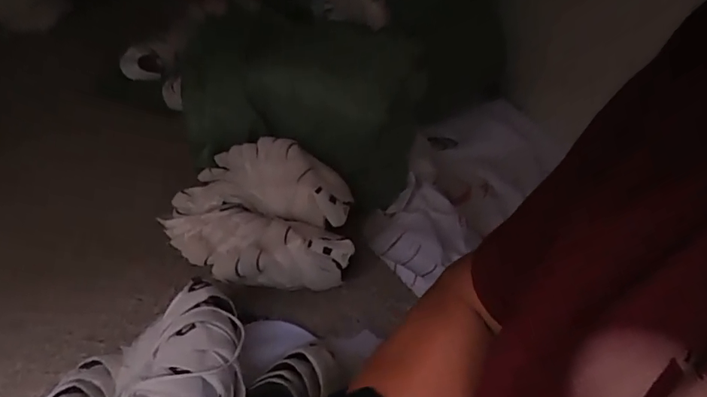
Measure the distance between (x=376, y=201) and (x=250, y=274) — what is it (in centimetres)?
36.2

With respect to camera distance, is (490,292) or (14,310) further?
(14,310)

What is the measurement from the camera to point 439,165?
4.293 feet

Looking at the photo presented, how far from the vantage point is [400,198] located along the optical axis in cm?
117.4

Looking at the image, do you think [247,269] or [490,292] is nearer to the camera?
[490,292]

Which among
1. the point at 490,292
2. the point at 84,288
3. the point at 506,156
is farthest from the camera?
the point at 506,156

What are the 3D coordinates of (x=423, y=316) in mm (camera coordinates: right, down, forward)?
(53, 89, 369)

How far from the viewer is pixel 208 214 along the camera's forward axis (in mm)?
1068

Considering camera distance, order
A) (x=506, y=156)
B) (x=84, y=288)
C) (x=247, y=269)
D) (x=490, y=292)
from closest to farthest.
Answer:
(x=490, y=292) < (x=247, y=269) < (x=84, y=288) < (x=506, y=156)

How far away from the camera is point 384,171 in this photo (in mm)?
1154

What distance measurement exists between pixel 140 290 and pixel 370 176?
0.588 meters

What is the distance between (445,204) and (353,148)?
0.790 ft

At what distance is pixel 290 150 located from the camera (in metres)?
1.006

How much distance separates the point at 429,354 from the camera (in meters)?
0.339

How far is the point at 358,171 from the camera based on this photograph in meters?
1.122

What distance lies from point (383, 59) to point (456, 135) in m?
0.290

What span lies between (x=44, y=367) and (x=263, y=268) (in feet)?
1.617

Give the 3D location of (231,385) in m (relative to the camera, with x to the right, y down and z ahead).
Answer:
(-0.189, 0.290, 0.758)

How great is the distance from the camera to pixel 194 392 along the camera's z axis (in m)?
0.739

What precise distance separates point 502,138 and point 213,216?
81.4 centimetres

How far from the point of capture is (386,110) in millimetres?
1001

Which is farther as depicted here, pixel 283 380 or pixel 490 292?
pixel 283 380

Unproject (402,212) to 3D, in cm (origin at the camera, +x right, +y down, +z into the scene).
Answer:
(11.5, 3.3, 114.5)
